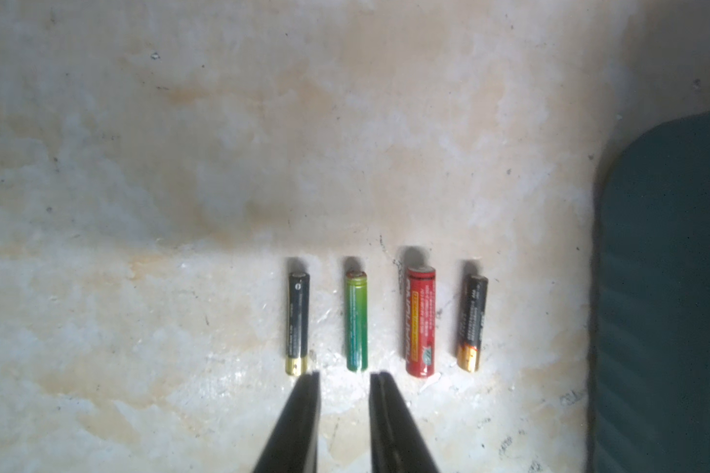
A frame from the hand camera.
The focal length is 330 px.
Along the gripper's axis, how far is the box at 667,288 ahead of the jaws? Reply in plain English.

3.6 cm more.

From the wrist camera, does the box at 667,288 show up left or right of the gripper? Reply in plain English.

Right, judging by the image.

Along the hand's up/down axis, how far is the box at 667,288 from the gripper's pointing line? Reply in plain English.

0.3 cm up.

